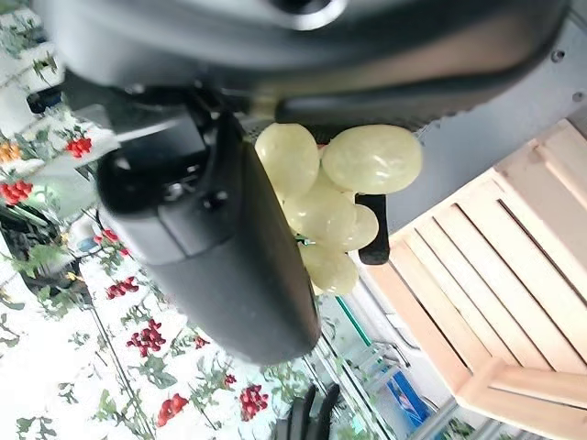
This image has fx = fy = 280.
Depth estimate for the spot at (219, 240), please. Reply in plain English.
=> 5.6 cm.
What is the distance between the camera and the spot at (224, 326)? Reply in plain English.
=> It's roughly 7.2 cm from the lens.
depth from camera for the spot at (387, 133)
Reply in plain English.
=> It's about 8.7 cm away.
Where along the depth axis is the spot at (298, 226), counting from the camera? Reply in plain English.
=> 11.0 cm, roughly.
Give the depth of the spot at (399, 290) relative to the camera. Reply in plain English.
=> Depth: 59.9 cm.
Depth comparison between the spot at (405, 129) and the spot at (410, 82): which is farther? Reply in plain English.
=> The spot at (405, 129) is further.
